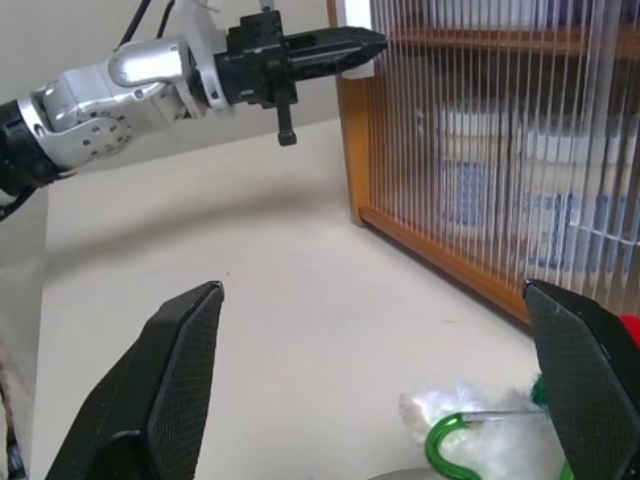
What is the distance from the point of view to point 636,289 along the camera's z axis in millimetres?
235

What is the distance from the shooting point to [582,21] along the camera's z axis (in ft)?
0.723

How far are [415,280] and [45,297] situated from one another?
29.4 centimetres

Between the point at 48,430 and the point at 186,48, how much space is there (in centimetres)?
25.1

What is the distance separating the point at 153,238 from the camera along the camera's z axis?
48.7 centimetres

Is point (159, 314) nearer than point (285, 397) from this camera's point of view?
Yes

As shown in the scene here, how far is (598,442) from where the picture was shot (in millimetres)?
74

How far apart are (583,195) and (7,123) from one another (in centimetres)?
35.5

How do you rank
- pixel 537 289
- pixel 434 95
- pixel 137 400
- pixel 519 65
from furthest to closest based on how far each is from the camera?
pixel 434 95 → pixel 519 65 → pixel 537 289 → pixel 137 400

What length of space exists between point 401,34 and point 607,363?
306 millimetres

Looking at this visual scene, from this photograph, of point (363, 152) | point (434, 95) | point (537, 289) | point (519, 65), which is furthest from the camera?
point (363, 152)

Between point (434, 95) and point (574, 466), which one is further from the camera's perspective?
point (434, 95)

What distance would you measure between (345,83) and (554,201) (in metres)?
0.200

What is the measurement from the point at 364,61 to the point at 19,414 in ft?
3.522

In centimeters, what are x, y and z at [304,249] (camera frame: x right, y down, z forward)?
(-1.3, 0.9, 43.5)

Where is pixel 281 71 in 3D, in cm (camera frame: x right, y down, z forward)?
(-2.5, -11.2, 35.3)

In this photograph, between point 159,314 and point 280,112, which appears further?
point 280,112

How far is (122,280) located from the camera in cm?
42.5

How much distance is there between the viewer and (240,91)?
0.362 meters

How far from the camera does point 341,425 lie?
0.852 feet

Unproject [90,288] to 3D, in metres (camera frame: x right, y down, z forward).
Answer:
(-0.186, 0.039, 0.421)

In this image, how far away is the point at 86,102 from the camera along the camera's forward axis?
1.144 ft

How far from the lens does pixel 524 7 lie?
0.810 feet
